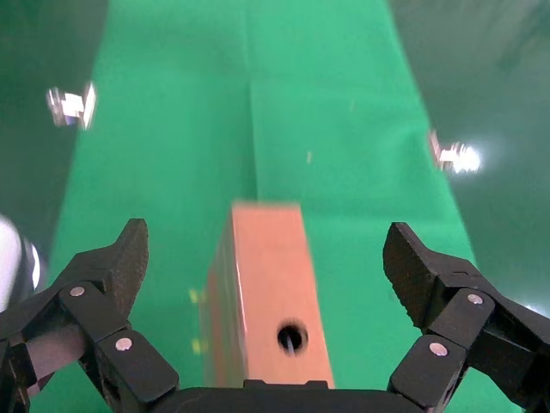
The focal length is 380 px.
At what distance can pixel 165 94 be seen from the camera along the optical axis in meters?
0.610

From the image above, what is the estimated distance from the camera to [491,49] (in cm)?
80.8

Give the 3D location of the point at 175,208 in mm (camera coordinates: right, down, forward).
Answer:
(-140, 3, 517)

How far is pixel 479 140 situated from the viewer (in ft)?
2.208

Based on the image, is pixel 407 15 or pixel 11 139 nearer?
pixel 11 139

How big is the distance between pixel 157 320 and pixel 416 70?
2.112 feet

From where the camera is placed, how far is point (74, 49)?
2.062 feet

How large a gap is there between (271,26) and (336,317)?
0.557m

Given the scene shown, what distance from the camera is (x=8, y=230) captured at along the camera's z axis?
18.36 inches

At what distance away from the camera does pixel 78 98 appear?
58.2 cm

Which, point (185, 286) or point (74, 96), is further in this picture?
point (74, 96)

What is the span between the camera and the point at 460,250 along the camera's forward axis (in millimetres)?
561

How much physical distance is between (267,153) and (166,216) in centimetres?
18.6

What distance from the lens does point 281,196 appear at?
0.553 m

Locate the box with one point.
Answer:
(265,284)

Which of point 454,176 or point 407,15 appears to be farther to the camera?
point 407,15

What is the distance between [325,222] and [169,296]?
23.9 centimetres

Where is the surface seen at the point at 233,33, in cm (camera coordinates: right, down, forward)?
(-8.0, -32.5, 70.4)
